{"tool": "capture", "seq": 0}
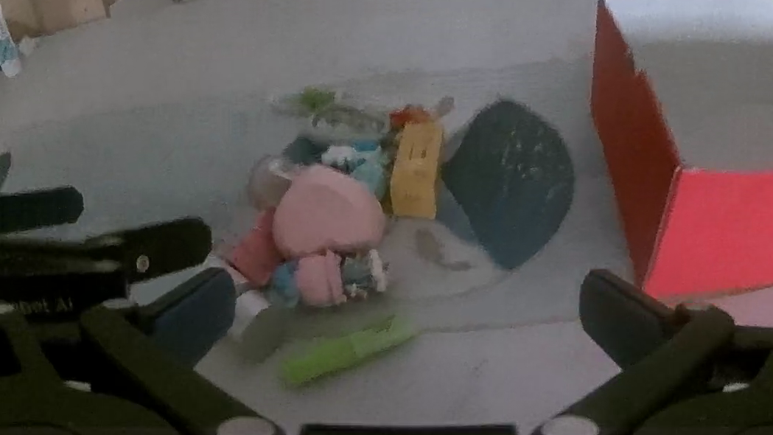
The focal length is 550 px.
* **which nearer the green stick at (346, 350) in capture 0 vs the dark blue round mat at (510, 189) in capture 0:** The green stick.
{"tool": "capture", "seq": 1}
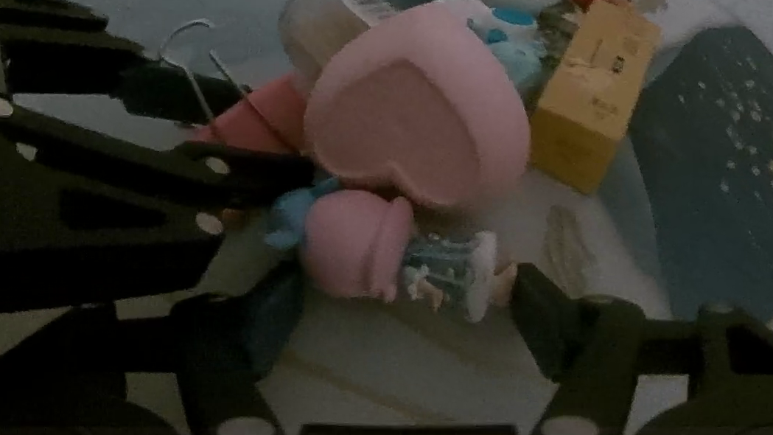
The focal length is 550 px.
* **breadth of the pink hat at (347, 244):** 25 millimetres.
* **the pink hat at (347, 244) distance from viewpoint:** 130 millimetres.
